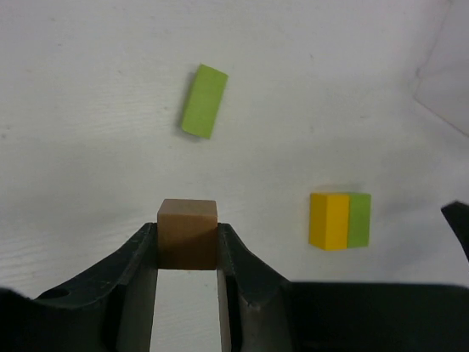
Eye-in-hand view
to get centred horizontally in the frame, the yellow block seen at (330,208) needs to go left.
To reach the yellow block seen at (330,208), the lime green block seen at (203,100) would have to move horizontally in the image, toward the right.
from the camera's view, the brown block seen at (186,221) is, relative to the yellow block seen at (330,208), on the left.
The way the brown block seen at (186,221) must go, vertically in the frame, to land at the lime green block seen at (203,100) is up.
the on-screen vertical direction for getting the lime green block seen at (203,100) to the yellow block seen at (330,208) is down
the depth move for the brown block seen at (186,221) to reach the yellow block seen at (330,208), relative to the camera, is farther
